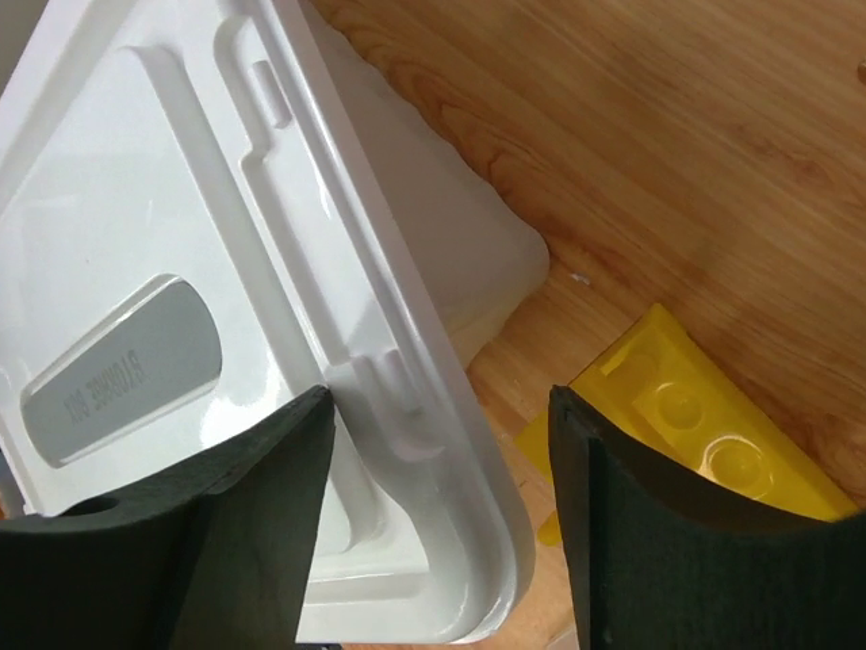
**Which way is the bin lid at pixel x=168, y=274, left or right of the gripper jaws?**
From what I can see, left.

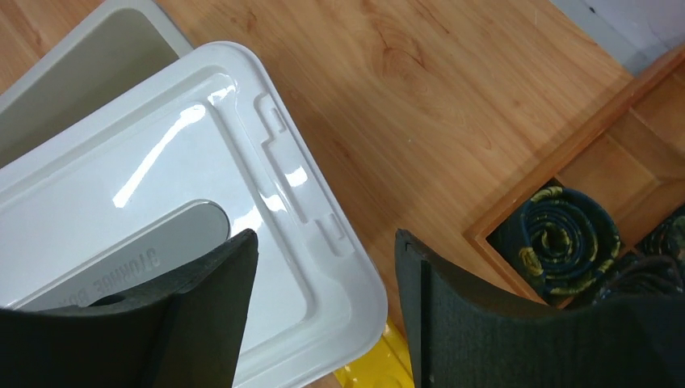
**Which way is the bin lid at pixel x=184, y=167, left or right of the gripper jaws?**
From what I can see, left.

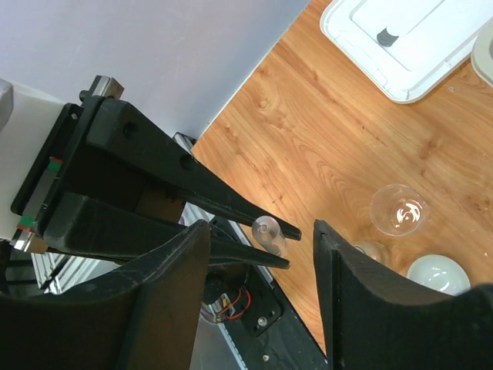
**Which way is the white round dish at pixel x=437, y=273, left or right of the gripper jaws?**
From what I can see, right.

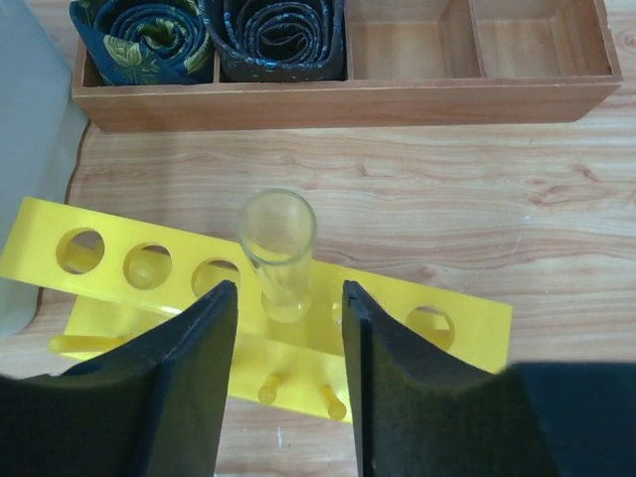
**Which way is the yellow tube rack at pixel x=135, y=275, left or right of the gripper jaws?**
From what I can see, left.

